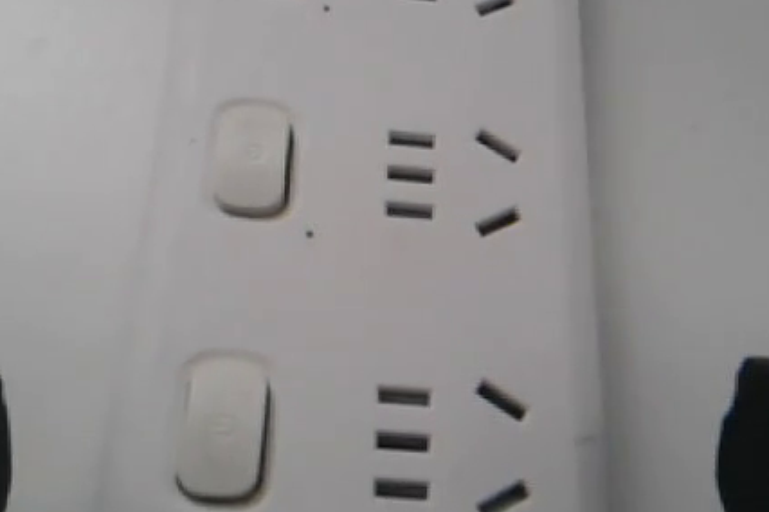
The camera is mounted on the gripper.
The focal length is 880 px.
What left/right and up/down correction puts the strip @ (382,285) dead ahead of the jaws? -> Right: 0.2 centimeters, up: 1.8 centimeters.
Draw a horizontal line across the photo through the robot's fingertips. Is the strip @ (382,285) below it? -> No.
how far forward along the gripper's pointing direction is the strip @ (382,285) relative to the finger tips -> 1.8 centimeters.
